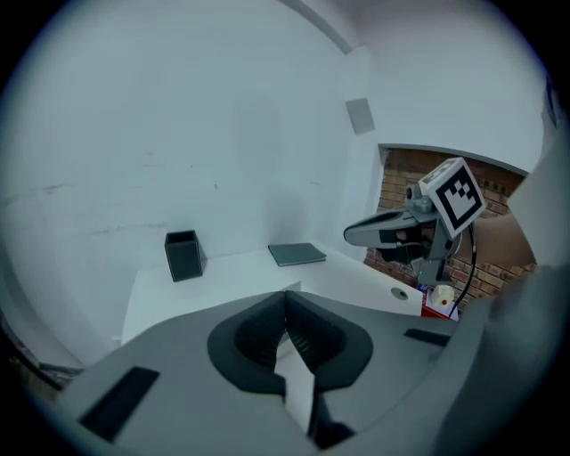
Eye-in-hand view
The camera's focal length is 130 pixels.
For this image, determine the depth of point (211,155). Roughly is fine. 0.37 meters
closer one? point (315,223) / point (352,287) point (352,287)
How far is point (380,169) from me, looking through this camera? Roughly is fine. 0.88 meters
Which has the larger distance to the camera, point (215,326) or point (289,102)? point (289,102)
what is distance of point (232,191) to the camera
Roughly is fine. 0.45 meters
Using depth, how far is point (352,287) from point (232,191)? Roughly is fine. 0.53 meters
